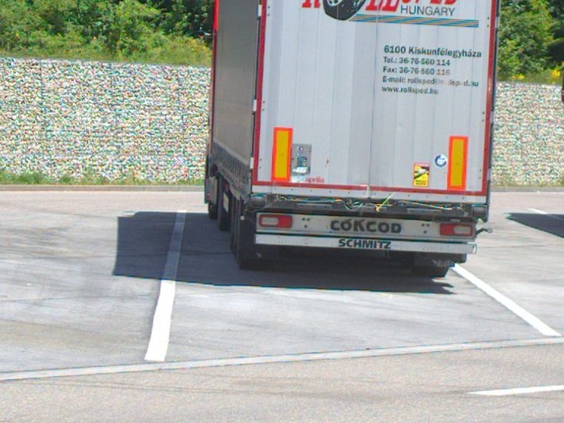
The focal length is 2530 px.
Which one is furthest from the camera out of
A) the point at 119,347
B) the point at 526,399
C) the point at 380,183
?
the point at 380,183

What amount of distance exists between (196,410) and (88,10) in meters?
42.3

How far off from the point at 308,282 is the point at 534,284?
2.88 metres

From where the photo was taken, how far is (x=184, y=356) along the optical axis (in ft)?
63.9

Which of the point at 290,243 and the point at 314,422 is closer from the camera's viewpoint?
the point at 314,422

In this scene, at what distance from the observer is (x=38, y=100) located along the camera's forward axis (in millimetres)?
52635

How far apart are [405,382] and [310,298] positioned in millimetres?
7973

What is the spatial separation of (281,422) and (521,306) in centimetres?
1117

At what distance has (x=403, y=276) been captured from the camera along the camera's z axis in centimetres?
2911

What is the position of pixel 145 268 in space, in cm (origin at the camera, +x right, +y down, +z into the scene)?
(-154, 64, 2858)

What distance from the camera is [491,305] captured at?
2575 centimetres

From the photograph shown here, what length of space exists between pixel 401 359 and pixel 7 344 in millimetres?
3046

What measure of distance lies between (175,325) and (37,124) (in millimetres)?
30877

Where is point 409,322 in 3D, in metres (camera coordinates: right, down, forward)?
(1.17, 1.01, 23.32)

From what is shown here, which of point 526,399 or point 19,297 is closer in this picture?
point 526,399

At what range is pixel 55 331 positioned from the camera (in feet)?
68.9

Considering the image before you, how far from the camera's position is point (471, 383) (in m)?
17.3

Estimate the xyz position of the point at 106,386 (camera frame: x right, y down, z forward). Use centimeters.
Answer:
(-117, 116, 1686)

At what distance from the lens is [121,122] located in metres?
54.1

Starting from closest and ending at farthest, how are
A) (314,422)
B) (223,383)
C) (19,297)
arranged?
(314,422)
(223,383)
(19,297)

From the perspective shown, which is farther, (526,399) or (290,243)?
(290,243)

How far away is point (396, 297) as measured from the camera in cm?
2625

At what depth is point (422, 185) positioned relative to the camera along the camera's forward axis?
26712mm
